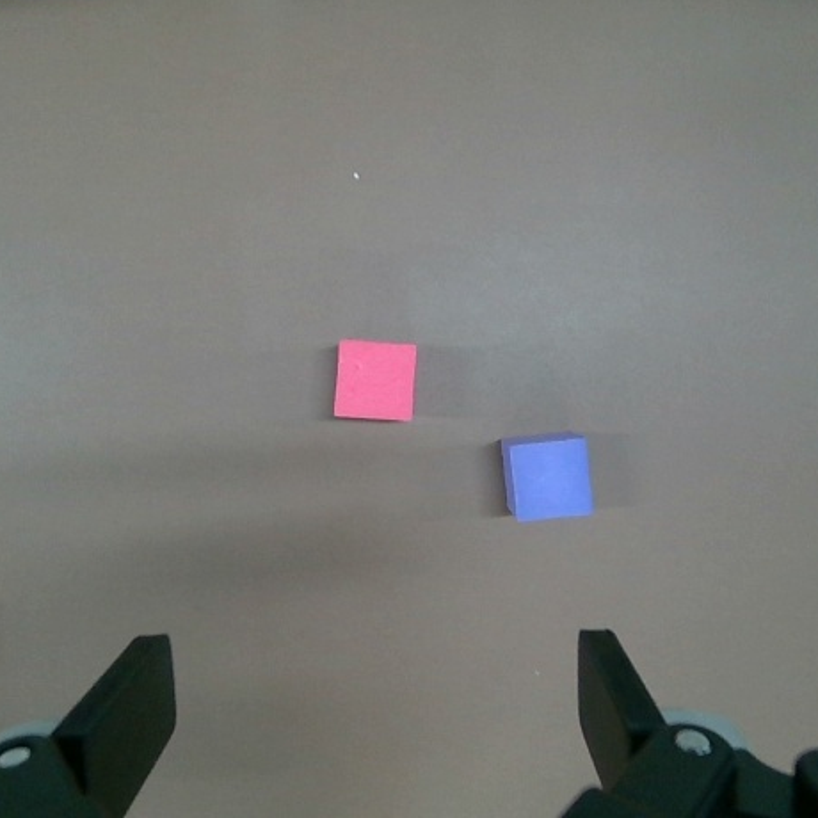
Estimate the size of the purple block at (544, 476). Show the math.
Real span ≈ 6.4 cm
Opposite edges: (506, 481), (589, 472)
Span in pixels = √((589 - 506)² + (481 - 472)²) = 83 px
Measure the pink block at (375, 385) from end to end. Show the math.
Real span ≈ 5.8 cm
Opposite edges: (373, 417), (378, 341)
Span in pixels = √((378 - 373)² + (417 - 341)²) = 76 px
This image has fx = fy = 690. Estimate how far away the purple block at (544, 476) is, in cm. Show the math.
Distance = focal length × real span / span in pixels = 690 × 6.4 / 83 = 53.2 cm
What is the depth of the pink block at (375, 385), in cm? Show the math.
Distance = focal length × real span / span in pixels = 690 × 5.8 / 76 = 52.7 cm
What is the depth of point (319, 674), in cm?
59.2
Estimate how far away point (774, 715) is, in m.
0.596
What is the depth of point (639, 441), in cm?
58.7
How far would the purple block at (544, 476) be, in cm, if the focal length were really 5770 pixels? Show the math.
Distance = focal length × real span / span in pixels = 5770 × 6.4 / 83 = 444.9 cm
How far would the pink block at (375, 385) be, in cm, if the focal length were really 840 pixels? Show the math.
Distance = focal length × real span / span in pixels = 840 × 5.8 / 76 = 64.1 cm
